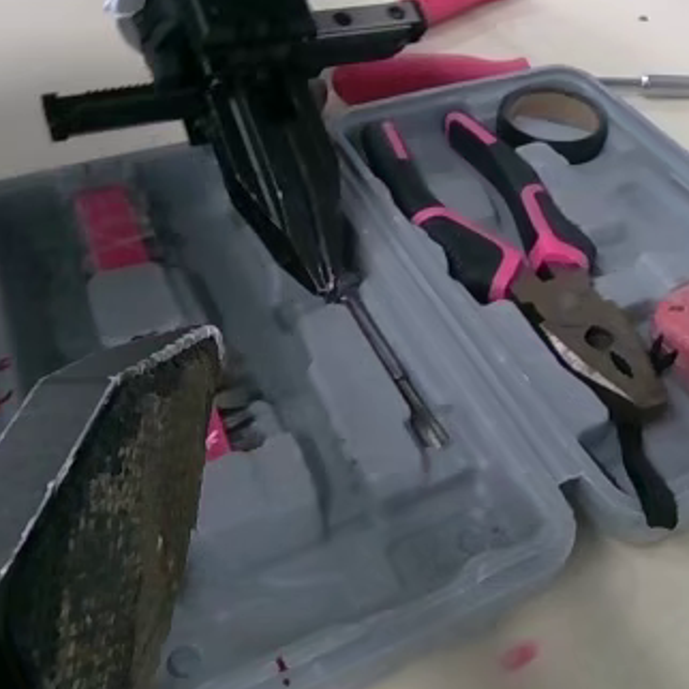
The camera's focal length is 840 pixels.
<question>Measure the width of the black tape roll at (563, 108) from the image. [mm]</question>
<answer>43 mm.</answer>
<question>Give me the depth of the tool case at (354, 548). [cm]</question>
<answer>20.3 cm.</answer>
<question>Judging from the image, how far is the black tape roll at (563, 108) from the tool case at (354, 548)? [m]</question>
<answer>0.207 m.</answer>
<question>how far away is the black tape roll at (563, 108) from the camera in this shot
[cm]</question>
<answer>33.9 cm.</answer>
